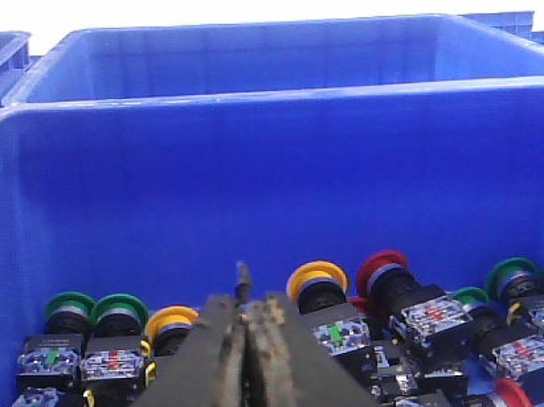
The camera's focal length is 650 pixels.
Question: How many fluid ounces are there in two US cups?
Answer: 16 fluid ounces

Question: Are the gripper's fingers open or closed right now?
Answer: Closed, or nearly so

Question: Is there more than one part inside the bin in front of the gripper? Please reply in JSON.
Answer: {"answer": "yes"}

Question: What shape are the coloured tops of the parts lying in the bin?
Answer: Round, like discs

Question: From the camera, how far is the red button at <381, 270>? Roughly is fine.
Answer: The red button at <381, 270> sits 422 millimeters from the camera.

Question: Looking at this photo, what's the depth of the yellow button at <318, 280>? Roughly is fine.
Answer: The yellow button at <318, 280> sits 379 millimeters from the camera.

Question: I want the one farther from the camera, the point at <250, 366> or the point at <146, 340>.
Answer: Comparing the point at <146, 340> and the point at <250, 366>, the more distant object is the point at <146, 340>.

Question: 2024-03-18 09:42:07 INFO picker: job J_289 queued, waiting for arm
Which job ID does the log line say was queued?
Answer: The log line says job J_289 was queued.

